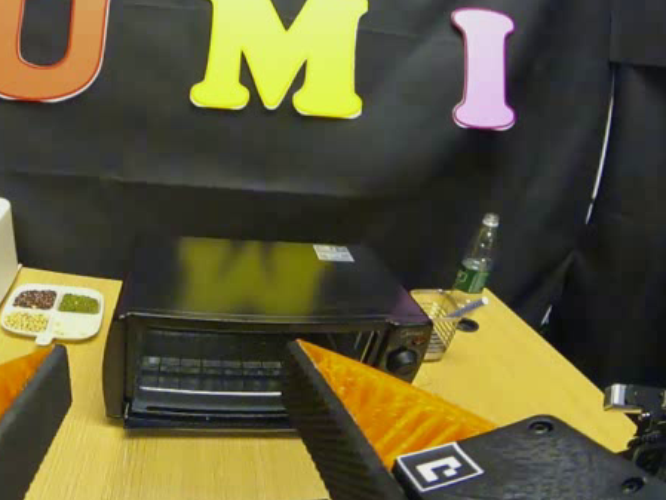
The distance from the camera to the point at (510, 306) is 114.7 cm.
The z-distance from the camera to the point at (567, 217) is 106.5 cm.
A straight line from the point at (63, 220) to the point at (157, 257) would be 38.3 cm long.
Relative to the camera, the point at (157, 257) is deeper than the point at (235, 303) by 6.7 cm.
